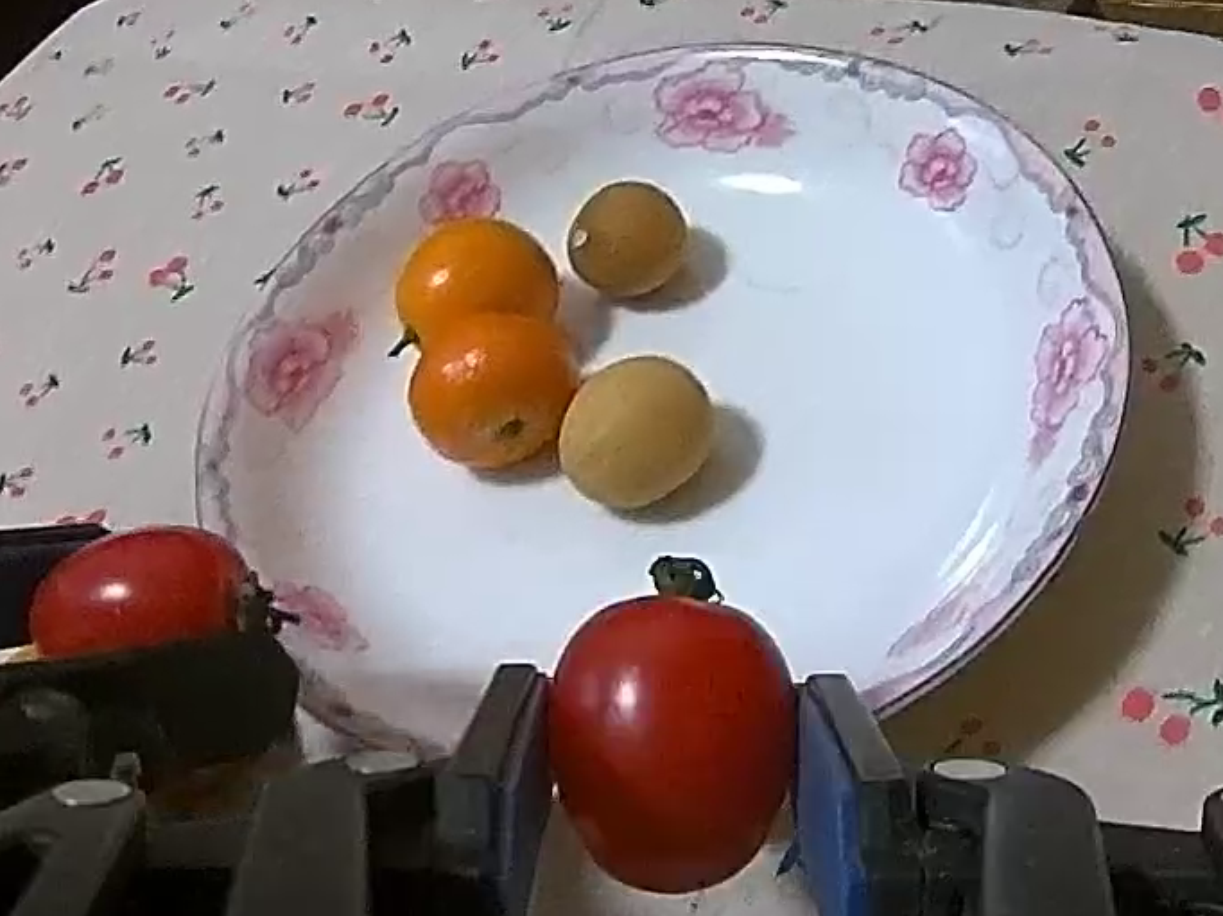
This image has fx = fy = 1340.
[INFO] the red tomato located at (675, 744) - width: 2.9 centimetres.
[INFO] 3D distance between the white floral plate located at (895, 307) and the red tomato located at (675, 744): 16.4 centimetres.
